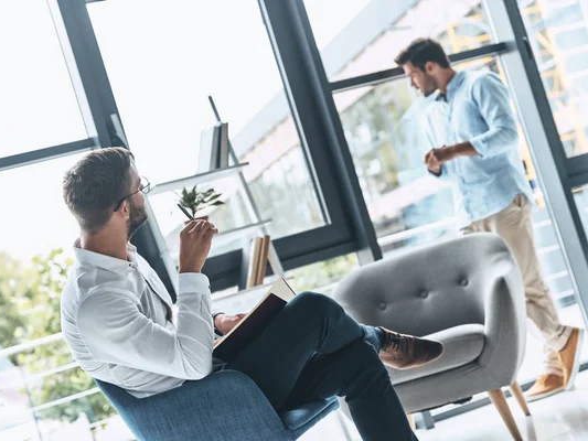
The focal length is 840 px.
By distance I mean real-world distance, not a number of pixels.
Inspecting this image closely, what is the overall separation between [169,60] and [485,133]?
140 cm

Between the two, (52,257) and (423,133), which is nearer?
(52,257)

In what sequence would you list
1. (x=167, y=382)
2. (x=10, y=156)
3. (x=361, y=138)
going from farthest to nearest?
(x=361, y=138)
(x=10, y=156)
(x=167, y=382)

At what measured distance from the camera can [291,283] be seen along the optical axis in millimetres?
3754

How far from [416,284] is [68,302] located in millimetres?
1650

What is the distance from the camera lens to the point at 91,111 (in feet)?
11.1

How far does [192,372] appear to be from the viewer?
200 centimetres

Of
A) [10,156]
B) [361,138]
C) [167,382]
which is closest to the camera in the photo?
[167,382]

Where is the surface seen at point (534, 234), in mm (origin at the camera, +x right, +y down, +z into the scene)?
(1194, 68, 4174)

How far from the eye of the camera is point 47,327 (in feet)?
11.2

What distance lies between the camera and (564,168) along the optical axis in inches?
163

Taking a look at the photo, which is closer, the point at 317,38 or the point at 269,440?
the point at 269,440

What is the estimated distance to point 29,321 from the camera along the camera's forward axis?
3.35 meters

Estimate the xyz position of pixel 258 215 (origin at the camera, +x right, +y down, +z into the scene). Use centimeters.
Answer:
(-14, -2, 336)

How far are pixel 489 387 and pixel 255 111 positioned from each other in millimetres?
1583

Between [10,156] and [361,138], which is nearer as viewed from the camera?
[10,156]

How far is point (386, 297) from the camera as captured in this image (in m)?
3.31

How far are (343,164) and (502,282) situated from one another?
1.04m

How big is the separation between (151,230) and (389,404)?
149 centimetres

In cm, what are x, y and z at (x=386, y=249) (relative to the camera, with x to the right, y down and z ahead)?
(43, 14, 394)

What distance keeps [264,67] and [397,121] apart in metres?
0.69

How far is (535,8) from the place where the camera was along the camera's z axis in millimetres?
4259

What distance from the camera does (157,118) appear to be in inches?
140
